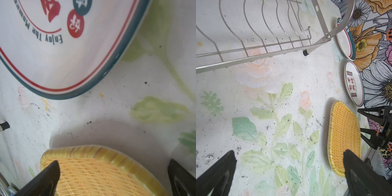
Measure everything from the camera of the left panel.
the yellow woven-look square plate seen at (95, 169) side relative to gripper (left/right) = Left
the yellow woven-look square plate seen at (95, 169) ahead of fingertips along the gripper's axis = 0.8 cm
